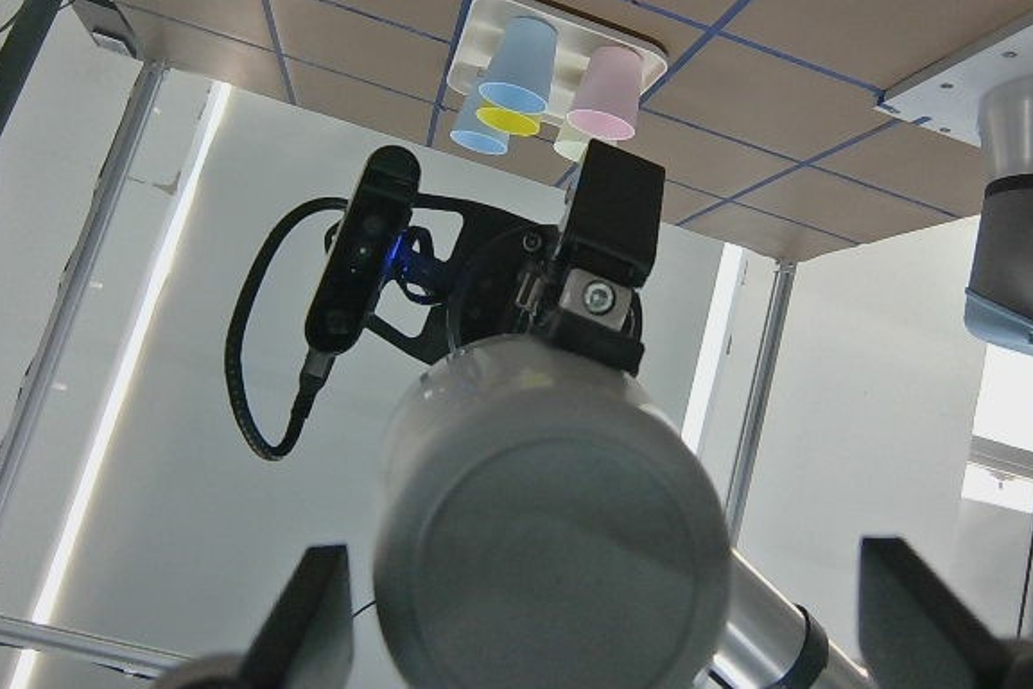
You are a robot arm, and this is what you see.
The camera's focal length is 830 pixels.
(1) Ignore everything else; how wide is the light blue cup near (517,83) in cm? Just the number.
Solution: 6.2
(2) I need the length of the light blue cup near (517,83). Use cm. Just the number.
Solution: 9.6
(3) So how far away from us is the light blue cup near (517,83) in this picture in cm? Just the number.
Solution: 86.0
